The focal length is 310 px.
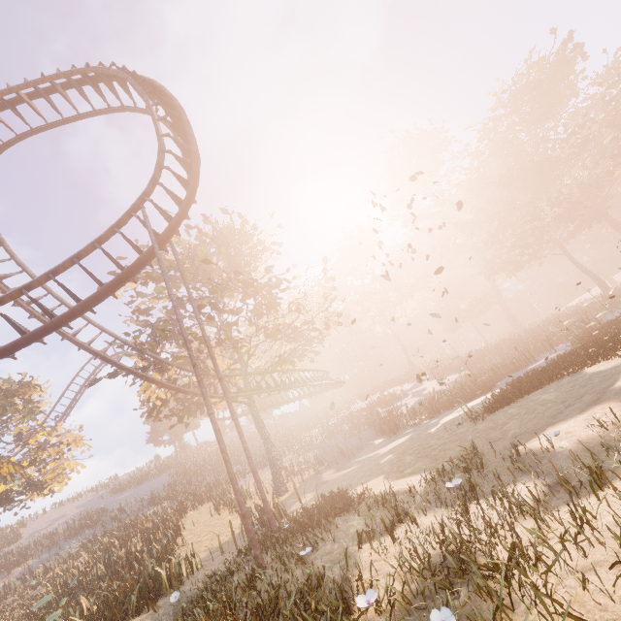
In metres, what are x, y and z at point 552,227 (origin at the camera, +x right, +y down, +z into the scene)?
(35.48, -12.16, 45.50)

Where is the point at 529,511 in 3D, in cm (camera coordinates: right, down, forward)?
(296, 273, 420)

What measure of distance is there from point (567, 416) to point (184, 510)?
2742 cm

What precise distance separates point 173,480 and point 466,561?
4221 centimetres

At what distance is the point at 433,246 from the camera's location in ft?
159

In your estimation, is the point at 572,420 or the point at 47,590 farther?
the point at 47,590

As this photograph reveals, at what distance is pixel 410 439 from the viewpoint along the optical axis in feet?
53.3

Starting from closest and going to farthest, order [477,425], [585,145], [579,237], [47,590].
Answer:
[477,425] → [47,590] → [585,145] → [579,237]

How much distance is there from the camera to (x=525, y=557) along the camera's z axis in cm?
352

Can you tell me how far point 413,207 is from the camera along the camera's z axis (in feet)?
201

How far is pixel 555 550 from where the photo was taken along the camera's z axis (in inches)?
130

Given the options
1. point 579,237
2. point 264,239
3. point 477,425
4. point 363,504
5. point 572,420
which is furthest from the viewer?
point 579,237

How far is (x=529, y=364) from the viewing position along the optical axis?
23.6 meters

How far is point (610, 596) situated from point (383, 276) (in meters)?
10.6

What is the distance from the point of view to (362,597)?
12.0ft

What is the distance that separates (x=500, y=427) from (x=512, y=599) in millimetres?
7087

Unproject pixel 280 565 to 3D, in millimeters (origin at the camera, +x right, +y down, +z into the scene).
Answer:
(-651, 5601, 6828)

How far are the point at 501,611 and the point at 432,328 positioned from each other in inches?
2946

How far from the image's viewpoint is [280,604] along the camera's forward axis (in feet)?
15.5

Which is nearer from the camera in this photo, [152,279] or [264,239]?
[152,279]

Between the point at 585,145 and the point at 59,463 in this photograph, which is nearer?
the point at 59,463

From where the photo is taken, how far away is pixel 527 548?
356cm

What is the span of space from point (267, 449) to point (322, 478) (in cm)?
394
